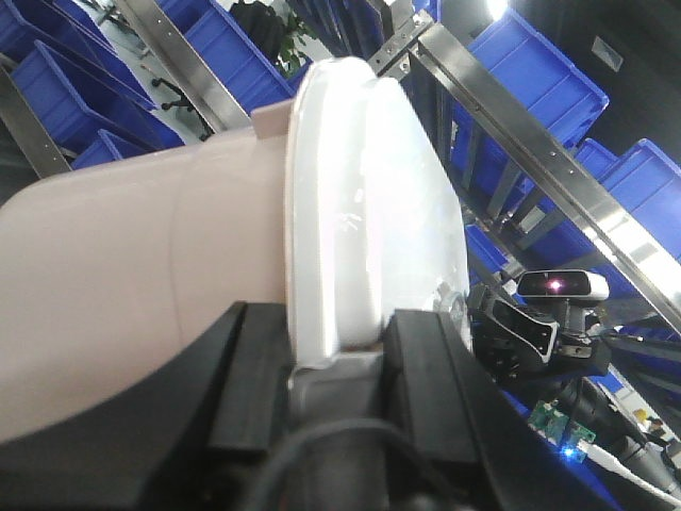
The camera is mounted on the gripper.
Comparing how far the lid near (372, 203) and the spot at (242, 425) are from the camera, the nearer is the spot at (242, 425).
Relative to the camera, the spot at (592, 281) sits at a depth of 47 centimetres.
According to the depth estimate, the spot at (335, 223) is 11 centimetres from the camera.
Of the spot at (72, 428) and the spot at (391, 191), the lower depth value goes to the spot at (72, 428).
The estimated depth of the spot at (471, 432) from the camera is 8 centimetres.
